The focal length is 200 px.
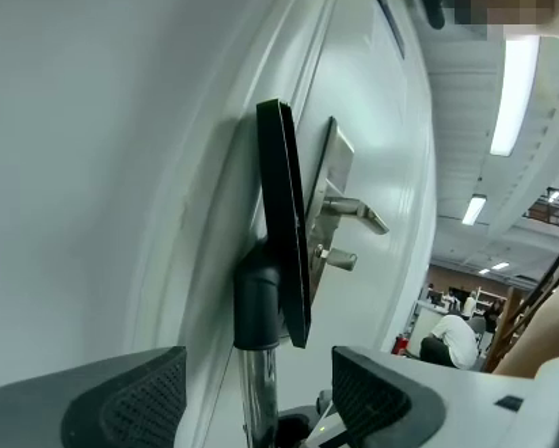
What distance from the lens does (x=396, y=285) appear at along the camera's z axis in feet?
2.904

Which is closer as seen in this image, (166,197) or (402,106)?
(166,197)

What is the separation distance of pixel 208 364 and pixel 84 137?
0.211 metres

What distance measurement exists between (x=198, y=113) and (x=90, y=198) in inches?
3.86

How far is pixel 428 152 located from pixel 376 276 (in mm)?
886

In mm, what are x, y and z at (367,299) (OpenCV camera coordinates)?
(266, 220, 567)

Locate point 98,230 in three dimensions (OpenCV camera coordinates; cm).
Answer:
(-11.7, 0.1, 10.5)

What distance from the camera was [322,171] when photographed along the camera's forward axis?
0.278 metres

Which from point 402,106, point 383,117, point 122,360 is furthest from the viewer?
point 402,106

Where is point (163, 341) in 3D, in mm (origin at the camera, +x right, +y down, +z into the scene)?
(-81, 82, 116)

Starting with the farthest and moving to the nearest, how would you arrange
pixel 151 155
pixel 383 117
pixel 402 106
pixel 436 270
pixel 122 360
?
pixel 436 270 > pixel 402 106 > pixel 383 117 > pixel 151 155 > pixel 122 360

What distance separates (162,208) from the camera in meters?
0.133

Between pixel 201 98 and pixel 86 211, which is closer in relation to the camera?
pixel 86 211

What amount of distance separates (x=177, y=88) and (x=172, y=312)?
0.534 feet

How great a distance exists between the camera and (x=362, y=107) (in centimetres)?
36.4

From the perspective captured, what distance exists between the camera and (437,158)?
197.4 centimetres

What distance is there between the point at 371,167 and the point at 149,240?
17.00 inches

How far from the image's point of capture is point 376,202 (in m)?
0.476

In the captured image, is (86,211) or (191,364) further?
(191,364)

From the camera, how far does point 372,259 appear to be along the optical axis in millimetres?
525

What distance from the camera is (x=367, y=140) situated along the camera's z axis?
1.287ft

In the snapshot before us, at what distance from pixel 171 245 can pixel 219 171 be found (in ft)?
0.193

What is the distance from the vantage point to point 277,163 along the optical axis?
0.142 meters
